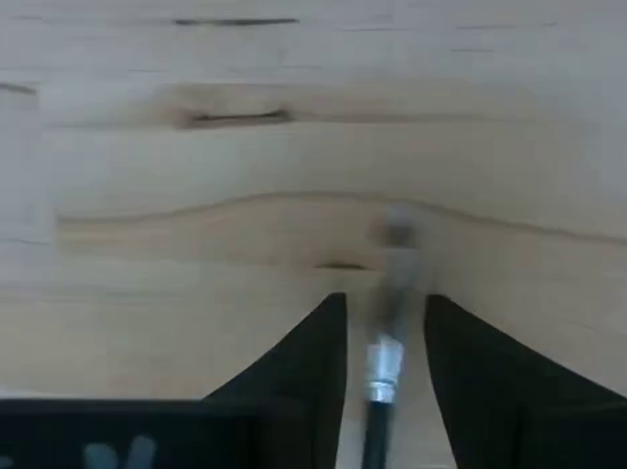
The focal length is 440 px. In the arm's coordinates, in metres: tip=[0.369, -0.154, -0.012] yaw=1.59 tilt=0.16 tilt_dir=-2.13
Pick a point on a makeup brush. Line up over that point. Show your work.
Makeup brush: pixel (382, 359)
Spot straight below the gripper: (386, 307)
Gap right in the picture ≈ 0.000 m
Gap up in the picture ≈ -0.014 m
Picture right, in the arm's axes = (cos(yaw), sin(yaw)) = (cos(1.59), sin(1.59)) = (-0.019, 1.000)
Picture up, in the arm's axes = (-sin(yaw), cos(yaw)) = (-1.000, -0.019)
Move = gap right × picture right + gap up × picture up = 0.000 × (-0.019, 1.000) + (-0.014) × (-1.000, -0.019) = (0.014, 0.000) m
Target = tip + move = (0.369, -0.154) + (0.014, 0.000) = (0.383, -0.154) m
Length of the move = √(0.014² + 0.000²) = 0.014 m
Lined up before moving (within 0.02 m)? 0.014 < 0.02, so yes
